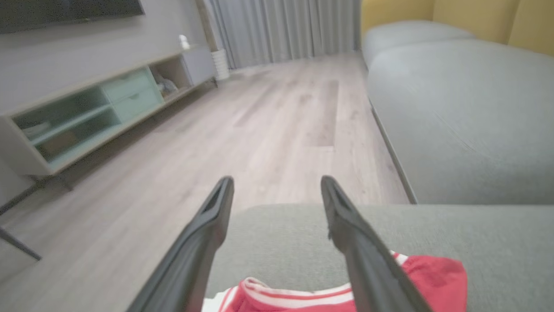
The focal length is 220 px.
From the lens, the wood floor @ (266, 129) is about 1.5m away.
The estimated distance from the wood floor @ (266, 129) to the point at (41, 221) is 1.3m.
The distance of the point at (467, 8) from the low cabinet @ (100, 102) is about 2.5m.
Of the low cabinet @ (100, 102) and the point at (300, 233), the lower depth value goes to the point at (300, 233).
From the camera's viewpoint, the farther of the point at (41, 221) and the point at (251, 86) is the point at (251, 86).
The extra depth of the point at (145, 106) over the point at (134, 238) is 0.9m.
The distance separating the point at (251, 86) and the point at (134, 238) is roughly 2.0m.
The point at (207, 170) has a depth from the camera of 1.2m.
